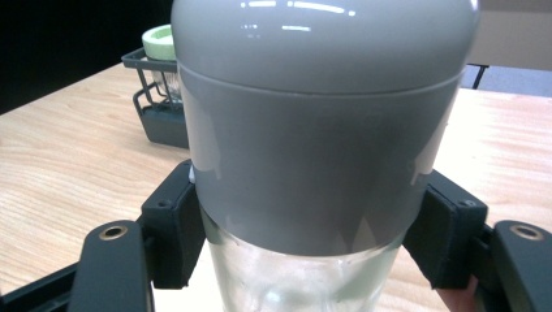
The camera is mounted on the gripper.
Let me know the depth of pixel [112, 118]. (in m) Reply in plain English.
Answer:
Its depth is about 0.401 m.
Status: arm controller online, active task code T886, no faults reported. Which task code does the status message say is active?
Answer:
The active task code is T886.
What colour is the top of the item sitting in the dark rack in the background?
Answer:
Light green
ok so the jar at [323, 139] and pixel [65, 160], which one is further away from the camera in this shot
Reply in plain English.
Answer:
Pixel [65, 160].
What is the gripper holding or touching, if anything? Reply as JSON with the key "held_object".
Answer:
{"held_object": "clear container with a grey top"}
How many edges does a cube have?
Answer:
A cube has twelve edges.
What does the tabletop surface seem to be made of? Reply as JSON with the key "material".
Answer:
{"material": "wood or wood-effect laminate"}
